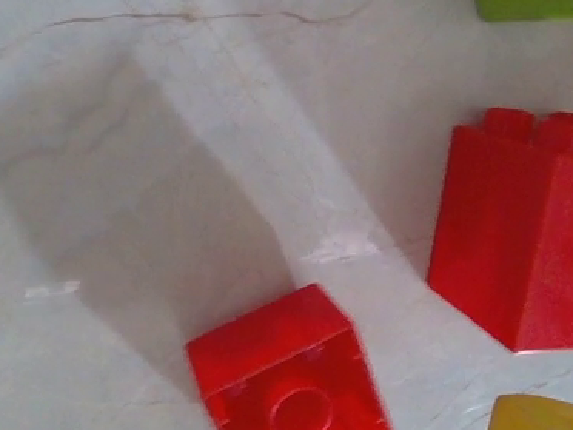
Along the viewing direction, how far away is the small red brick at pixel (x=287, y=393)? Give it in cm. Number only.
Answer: 11.6
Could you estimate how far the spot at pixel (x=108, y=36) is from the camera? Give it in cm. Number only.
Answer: 10.8
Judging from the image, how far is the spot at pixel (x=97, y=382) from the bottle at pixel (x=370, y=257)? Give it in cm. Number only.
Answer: bottle not visible
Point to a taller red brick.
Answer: (x=553, y=227)
